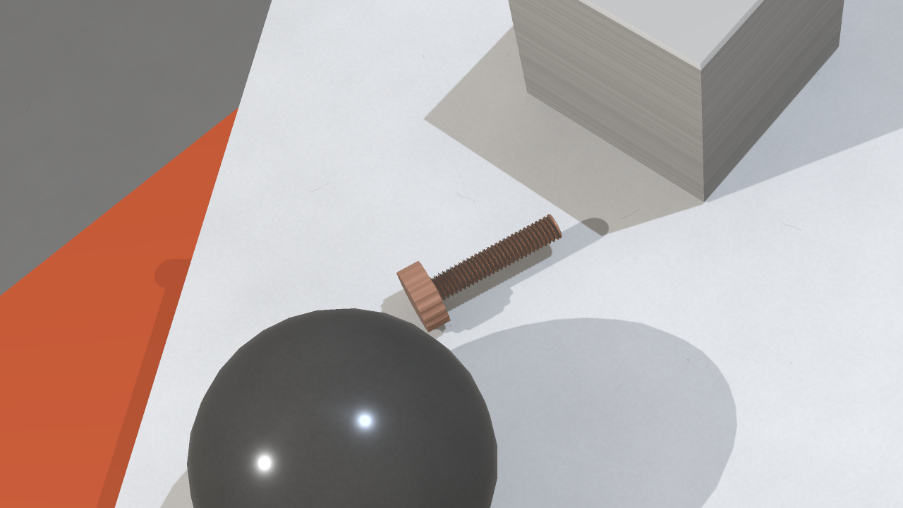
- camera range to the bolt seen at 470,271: 0.30 m
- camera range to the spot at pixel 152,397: 0.31 m
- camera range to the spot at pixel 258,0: 1.76 m
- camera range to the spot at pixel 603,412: 0.29 m
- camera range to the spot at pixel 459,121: 0.33 m
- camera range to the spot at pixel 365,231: 0.32 m
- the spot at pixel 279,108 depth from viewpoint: 0.34 m
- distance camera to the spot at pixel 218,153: 0.71 m
